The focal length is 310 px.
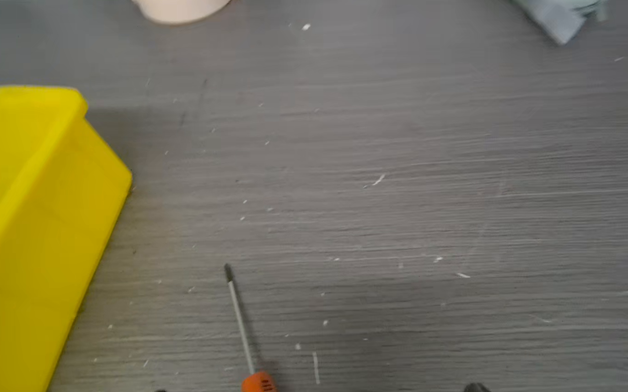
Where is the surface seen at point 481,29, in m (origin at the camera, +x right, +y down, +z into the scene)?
(0.174, -0.160, 0.321)

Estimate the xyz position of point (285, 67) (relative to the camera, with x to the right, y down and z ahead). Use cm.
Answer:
(-2.9, -12.1, 32.5)

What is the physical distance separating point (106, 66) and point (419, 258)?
1.258 feet

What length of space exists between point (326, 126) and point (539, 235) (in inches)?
7.08

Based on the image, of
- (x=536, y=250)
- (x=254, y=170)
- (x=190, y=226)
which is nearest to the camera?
(x=536, y=250)

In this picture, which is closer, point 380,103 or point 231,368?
point 231,368

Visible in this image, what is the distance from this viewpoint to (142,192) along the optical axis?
0.852 ft

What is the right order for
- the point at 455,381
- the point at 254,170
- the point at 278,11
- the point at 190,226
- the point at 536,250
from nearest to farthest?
the point at 455,381 → the point at 536,250 → the point at 190,226 → the point at 254,170 → the point at 278,11

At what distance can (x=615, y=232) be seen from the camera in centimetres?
19.5

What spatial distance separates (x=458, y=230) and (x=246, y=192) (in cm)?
16.1

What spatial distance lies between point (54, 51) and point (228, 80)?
240mm

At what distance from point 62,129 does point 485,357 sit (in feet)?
0.917

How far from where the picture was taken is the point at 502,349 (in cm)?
16.7

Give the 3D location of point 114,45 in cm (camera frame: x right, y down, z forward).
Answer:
(-23.4, -16.4, 38.6)

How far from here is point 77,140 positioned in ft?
0.673

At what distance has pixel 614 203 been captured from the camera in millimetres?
206

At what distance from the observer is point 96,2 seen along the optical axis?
1.486ft

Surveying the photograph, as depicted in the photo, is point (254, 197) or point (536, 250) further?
point (254, 197)

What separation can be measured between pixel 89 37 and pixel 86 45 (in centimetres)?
1.7

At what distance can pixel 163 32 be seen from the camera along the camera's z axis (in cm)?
38.8

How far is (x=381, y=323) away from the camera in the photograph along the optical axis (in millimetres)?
183

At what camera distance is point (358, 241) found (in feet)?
0.699

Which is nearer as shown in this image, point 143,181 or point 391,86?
point 143,181
